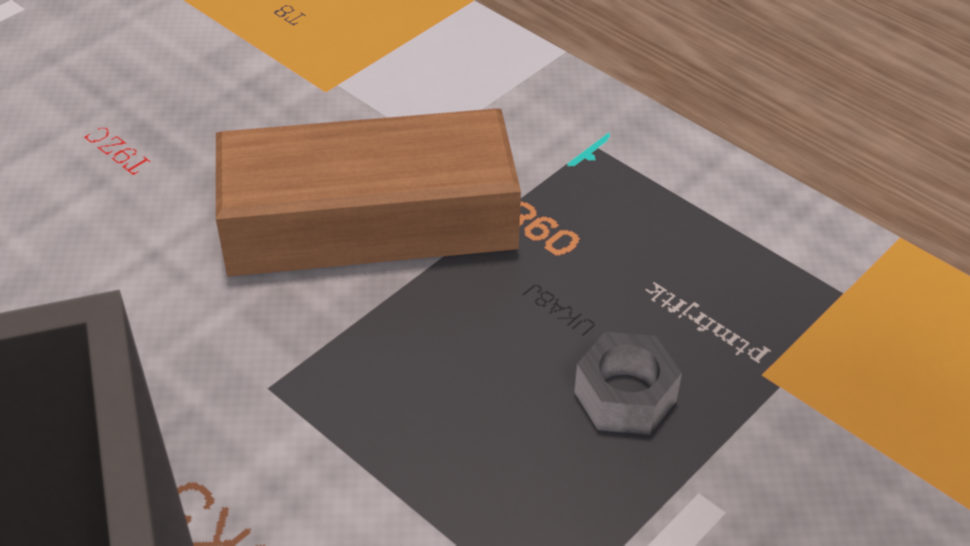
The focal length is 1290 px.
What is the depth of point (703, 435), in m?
0.23
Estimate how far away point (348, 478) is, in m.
0.22
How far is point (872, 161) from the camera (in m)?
1.69
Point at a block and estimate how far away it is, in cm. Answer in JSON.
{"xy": [365, 191], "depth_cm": 24.5}
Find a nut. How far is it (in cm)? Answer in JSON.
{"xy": [635, 362], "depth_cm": 23.6}
